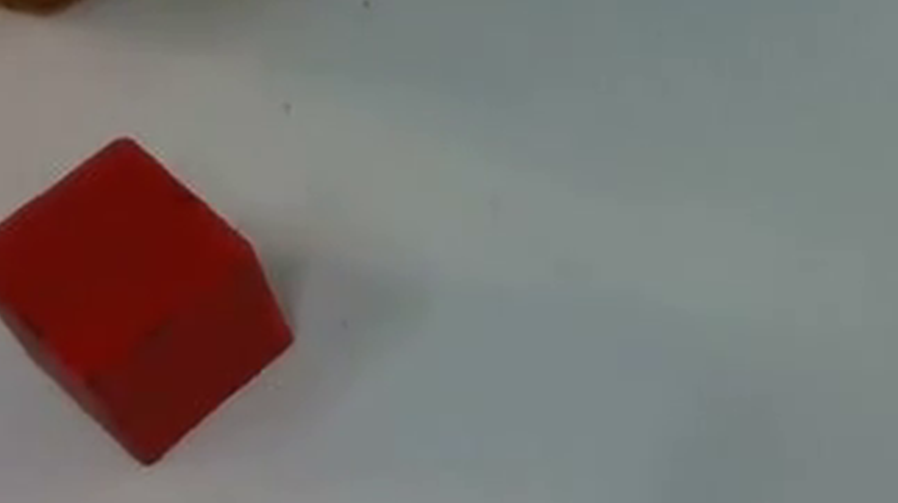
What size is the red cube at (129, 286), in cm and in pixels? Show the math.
True size ~ 6.5 cm
Opposite edges: (48, 192), (226, 398)
Apparent size = sqrt((226 - 48)**2 + (398 - 192)**2) = 272 px
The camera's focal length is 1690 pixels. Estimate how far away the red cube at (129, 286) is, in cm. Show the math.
Depth = focal length * true size / apparent size = 1690 * 6.5 / 272 = 40.4 cm
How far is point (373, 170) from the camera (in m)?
0.467
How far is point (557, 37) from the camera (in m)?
0.490
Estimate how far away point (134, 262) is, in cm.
39.5
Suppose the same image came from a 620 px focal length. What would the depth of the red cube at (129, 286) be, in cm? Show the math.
Depth = focal length * true size / apparent size = 620 * 6.5 / 272 = 14.8 cm
